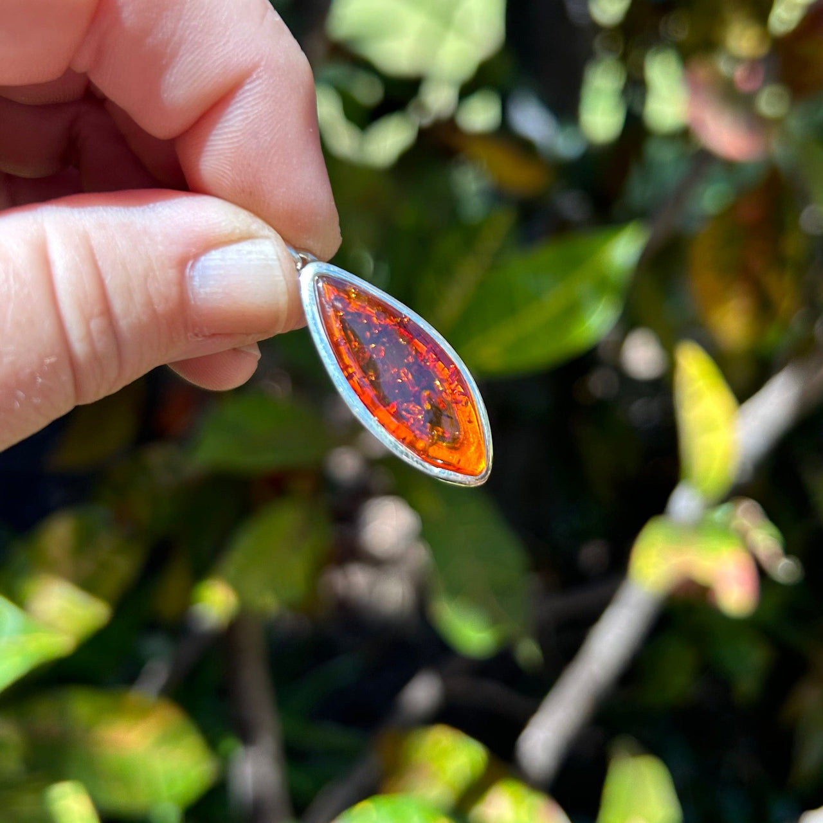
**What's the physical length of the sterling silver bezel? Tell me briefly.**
Approximately 3.3 centimetres.

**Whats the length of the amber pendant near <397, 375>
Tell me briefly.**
3.5 centimetres end to end.

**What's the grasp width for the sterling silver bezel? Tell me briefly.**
Just about 1.3 centimetres.

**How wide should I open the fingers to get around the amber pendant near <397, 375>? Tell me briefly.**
1.3 centimetres wide.

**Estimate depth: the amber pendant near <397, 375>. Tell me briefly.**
It's roughly 13.3 centimetres from the lens.

